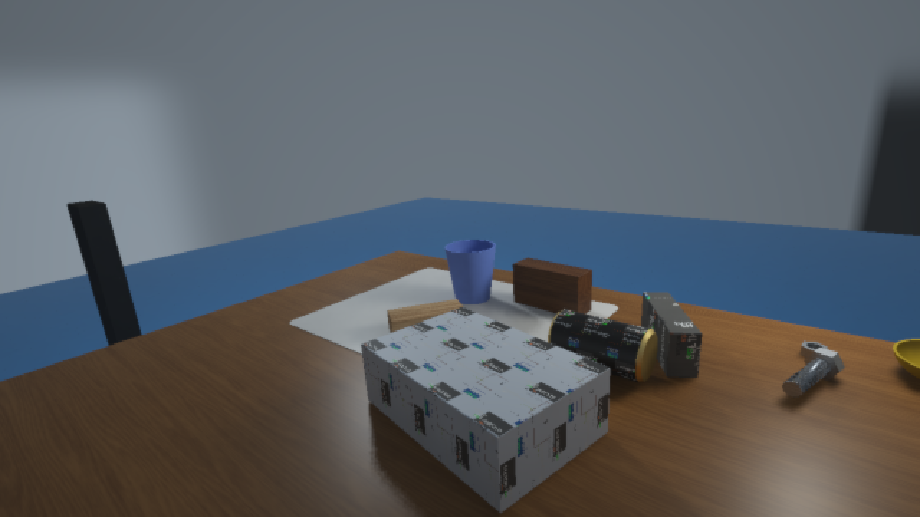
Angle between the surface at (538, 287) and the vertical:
0°
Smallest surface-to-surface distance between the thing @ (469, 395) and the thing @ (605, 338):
6.3 centimeters
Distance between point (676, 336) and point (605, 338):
8.4 centimeters
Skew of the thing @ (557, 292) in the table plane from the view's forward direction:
46°
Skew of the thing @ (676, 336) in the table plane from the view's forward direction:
9°
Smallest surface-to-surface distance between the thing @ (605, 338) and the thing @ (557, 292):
9.4 centimeters
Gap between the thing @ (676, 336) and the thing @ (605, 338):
0.9 centimeters
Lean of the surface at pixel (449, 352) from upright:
90°
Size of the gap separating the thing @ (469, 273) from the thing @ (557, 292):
3.7 centimeters
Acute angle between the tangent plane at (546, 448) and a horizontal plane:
90°
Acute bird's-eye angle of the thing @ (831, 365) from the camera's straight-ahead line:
57°
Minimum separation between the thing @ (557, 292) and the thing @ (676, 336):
9.2 centimeters
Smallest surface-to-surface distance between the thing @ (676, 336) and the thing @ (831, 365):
8.4 centimeters
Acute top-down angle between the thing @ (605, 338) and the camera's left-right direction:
40°
